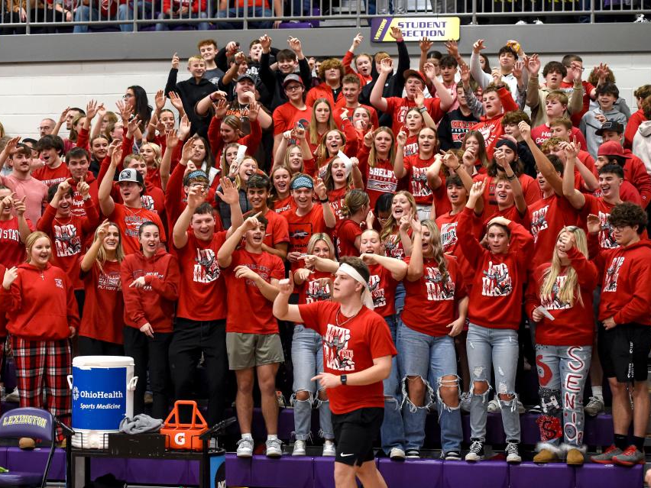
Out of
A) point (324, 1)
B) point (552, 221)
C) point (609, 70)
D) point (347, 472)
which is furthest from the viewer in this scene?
point (324, 1)

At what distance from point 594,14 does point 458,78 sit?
158 inches

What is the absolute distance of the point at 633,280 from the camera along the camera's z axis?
15.4m

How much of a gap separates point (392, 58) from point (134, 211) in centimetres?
879

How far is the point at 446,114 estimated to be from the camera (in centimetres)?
2174

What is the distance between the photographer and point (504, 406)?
15.5 meters

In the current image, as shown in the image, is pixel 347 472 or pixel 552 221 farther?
pixel 552 221

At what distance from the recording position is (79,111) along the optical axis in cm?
2465

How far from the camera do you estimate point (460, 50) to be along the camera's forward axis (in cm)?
2633

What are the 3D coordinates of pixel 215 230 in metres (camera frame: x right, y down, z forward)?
(-0.98, -0.12, 17.86)

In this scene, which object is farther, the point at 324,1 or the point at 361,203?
the point at 324,1

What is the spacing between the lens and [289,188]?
1852 cm

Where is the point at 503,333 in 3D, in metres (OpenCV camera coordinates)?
(1.41, 0.71, 15.77)

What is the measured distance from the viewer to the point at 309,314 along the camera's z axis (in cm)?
1387

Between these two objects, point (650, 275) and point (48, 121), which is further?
point (48, 121)

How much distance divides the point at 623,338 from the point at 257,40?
10813mm

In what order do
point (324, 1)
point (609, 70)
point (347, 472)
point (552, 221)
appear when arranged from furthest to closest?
point (324, 1)
point (609, 70)
point (552, 221)
point (347, 472)

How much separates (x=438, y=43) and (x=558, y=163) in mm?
9240

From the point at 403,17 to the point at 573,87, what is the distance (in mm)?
4535

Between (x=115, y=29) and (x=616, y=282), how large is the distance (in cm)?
1474

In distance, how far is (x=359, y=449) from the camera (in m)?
13.3

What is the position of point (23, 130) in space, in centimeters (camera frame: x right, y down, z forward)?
(-416, -157, 2748)

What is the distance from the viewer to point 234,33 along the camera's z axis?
2705 cm
